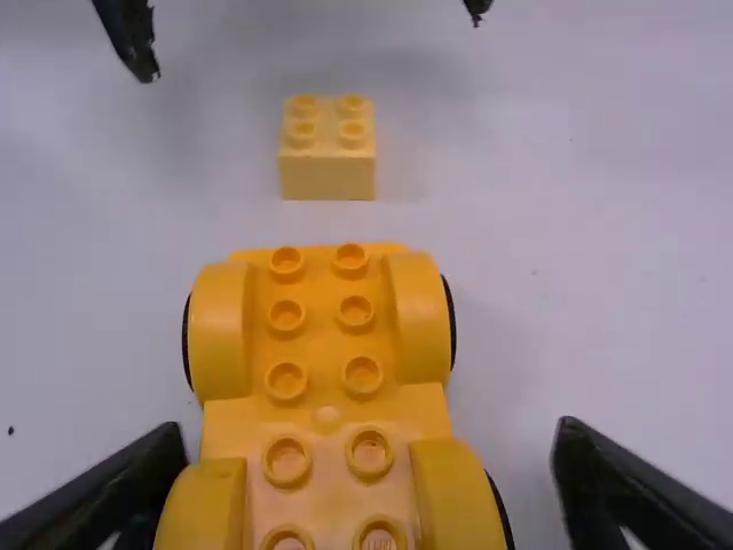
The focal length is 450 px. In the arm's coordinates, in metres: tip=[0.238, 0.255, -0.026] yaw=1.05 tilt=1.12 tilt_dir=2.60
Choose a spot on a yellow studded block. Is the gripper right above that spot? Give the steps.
Yellow studded block: at (326, 155)
Spot straight below the gripper: (371, 445)
Error right in the picture ≈ -0.015 m
Error up in the picture ≈ 0.091 m
Picture right, in the arm's axes = (cos(yaw), sin(yaw)) = (cos(1.05), sin(1.05)) = (0.498, 0.867)
Picture up, in the arm's axes = (-sin(yaw), cos(yaw)) = (-0.867, 0.498)
Move = error right × picture right + error up × picture up = -0.015 × (0.498, 0.867) + 0.091 × (-0.867, 0.498) = (-0.086, 0.032) m
Goal = tip + move = (0.238, 0.255) + (-0.086, 0.032) = (0.152, 0.287) m
Distance to move = √((-0.086)² + 0.032²) = 0.092 m
Lined up (within 0.02 m)? 0.092 ≥ 0.02, so no
